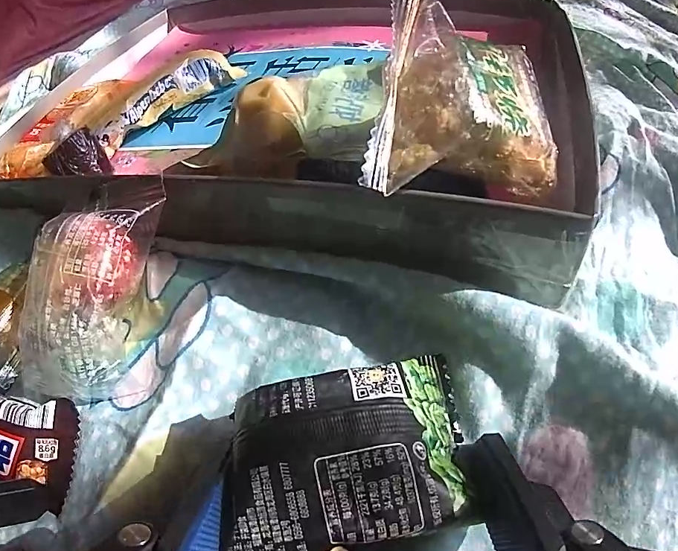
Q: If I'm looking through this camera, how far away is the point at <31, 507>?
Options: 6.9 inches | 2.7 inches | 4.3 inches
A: 4.3 inches
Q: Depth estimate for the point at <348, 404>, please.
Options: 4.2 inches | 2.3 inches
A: 4.2 inches
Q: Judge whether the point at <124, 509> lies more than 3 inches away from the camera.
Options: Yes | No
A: Yes
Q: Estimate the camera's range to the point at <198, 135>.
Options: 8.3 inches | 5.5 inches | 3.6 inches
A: 8.3 inches
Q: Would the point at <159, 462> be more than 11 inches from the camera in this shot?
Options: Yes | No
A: No
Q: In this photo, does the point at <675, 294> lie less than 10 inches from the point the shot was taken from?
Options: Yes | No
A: Yes
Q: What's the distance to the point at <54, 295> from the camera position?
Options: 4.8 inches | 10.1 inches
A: 4.8 inches
